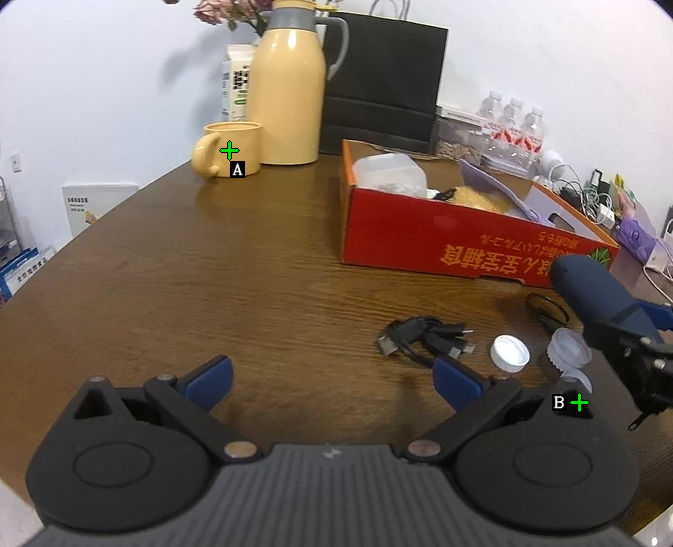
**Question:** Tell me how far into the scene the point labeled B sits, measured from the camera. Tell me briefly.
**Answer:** Roughly 6.8 cm.

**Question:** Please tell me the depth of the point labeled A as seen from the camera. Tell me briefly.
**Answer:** 42.0 cm or so.

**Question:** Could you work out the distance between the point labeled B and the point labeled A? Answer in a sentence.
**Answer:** That's roughly 48.0 cm.

